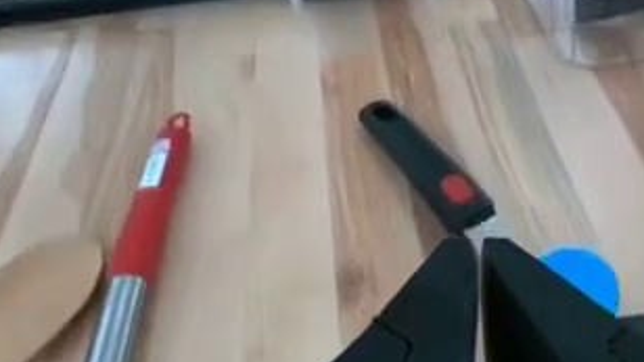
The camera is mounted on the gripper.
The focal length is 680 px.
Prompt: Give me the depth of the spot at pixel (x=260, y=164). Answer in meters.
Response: Approx. 0.401 meters.

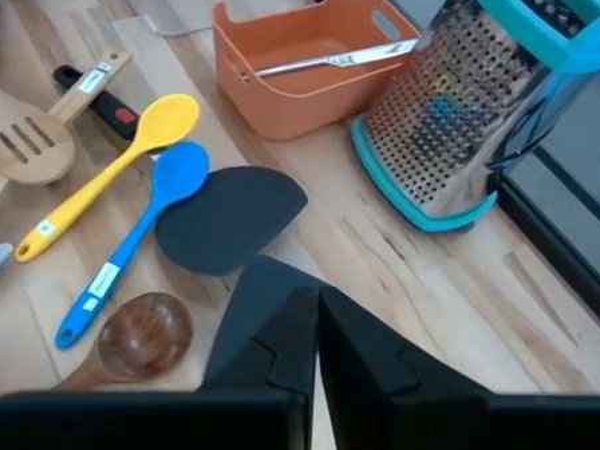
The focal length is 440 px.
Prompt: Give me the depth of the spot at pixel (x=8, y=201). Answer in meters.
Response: Approx. 0.347 meters.

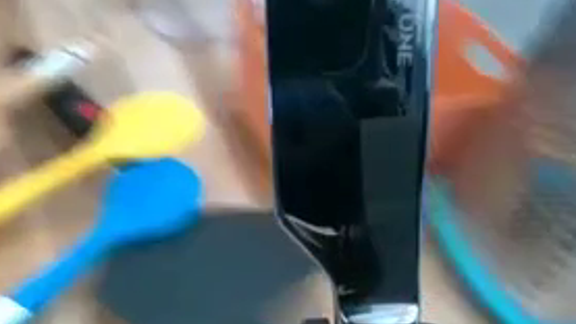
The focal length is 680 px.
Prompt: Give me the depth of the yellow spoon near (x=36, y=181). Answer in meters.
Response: Approx. 0.379 meters.

